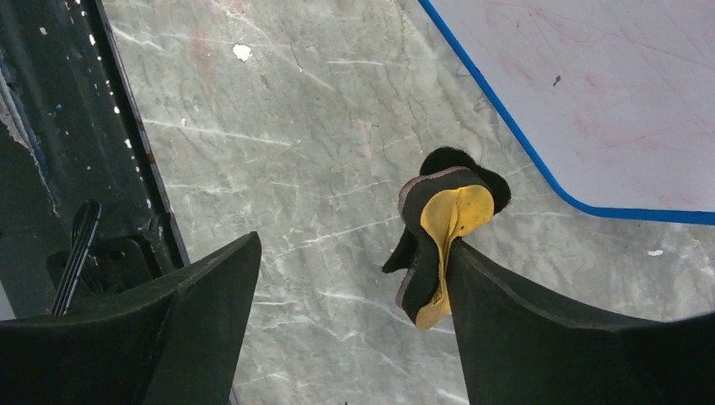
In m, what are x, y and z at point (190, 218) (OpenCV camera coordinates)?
(-0.110, 0.012, 0.231)

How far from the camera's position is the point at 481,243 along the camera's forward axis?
0.218 m

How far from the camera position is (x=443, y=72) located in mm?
200

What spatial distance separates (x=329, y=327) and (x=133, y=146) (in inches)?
6.58

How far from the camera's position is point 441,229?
133 millimetres

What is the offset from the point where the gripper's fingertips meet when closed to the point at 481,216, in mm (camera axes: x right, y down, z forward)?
(50, -13, -13)

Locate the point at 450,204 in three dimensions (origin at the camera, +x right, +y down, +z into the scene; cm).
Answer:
(3.1, 0.1, 13.0)

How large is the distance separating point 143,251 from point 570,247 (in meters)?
0.262

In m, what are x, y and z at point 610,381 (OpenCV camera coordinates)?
(0.036, 0.026, 0.053)

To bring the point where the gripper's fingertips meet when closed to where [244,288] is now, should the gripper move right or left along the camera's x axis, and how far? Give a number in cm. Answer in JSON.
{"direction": "left", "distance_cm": 3.7}

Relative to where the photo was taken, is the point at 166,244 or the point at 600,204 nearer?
the point at 600,204

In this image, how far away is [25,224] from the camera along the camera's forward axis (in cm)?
23.6

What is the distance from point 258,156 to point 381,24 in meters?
0.102

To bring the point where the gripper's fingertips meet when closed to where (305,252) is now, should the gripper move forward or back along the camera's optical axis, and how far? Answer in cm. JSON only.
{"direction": "forward", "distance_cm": 8.0}

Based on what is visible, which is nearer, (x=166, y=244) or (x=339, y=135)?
(x=339, y=135)

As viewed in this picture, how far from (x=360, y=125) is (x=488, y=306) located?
140mm

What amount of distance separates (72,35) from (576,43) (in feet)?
0.931

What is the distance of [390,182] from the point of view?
215 millimetres

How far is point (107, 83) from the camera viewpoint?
0.216 meters

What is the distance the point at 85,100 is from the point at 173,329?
206 mm

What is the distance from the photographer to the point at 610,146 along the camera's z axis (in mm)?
201

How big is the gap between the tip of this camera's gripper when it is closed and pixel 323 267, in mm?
87

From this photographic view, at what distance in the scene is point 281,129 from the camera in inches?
8.44

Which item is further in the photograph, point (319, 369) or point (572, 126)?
point (319, 369)

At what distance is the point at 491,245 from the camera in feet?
0.715
